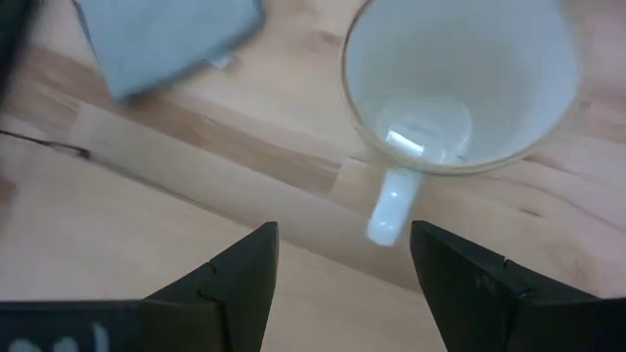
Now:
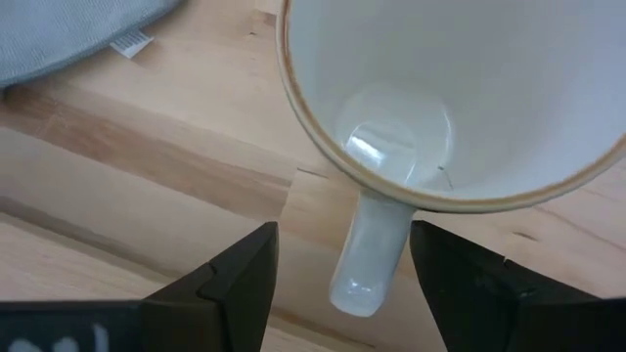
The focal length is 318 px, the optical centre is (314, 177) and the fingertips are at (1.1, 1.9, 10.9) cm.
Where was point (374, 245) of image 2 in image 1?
[395, 197]
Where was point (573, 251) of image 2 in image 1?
[572, 227]
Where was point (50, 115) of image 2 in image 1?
[164, 113]
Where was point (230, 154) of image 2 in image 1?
[294, 143]
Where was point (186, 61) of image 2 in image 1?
[262, 72]
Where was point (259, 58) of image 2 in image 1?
[318, 70]
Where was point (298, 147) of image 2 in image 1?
[347, 138]
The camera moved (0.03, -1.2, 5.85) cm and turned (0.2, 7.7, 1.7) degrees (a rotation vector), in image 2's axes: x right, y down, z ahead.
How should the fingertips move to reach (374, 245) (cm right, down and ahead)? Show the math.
Same point in image 1: (395, 197)
Lens distortion: small
Without the rotation = (395, 197) rotated by (-0.2, -7.7, -1.7) degrees = (351, 196)
Parallax in y = 196 − 245 = -49 px
Pixels from centre = 196 − 177 = 19 px
Depth = (focal length × move down − pixels from centre × move ahead) ÷ parallax = (318 × (-1.2) − 19 × 5.85) ÷ (-49) = (-381.6 − 111.15) ÷ (-49) = -492.75 ÷ (-49) = 10.1 cm
Right of the camera = (x − centre x) × depth ÷ focal length = (374 − 314) × 10.1 ÷ 318 = 1.9 cm
Down from the camera = (y − centre y) × depth ÷ focal length = (245 − 177) × 10.1 ÷ 318 = 2.2 cm
From the fingertips = (right, down, depth) − fingertips = (1.9, 2.2, 10.1) − (1.1, 1.9, 10.9) = (0.8, 0.3, -0.8) cm
Between the fingers? yes
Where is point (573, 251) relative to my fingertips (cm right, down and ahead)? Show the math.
Same point in image 1: (572, 227)
Lens distortion: small
Without the rotation = (572, 227) rotated by (-0.2, -7.7, -1.7) degrees = (509, 217)
Parallax in x = 509 − 573 = -64 px
Pixels from centre = 509 − 314 = 195 px
Depth = (focal length × move right − pixels from centre × move ahead) ÷ parallax = (318 × 0.03 − 195 × 5.85) ÷ (-64) = (9.54 − 1140.75) ÷ (-64) = -1131.21 ÷ (-64) = 17.7 cm
Right of the camera ≈ 14.6 cm
Down from the camera ≈ 4.2 cm
From the fingertips = (right, down, depth) − fingertips = (14.6, 4.2, 17.7) − (1.1, 1.9, 10.9) = (13.5, 2.3, 6.8) cm
Between the fingers? no
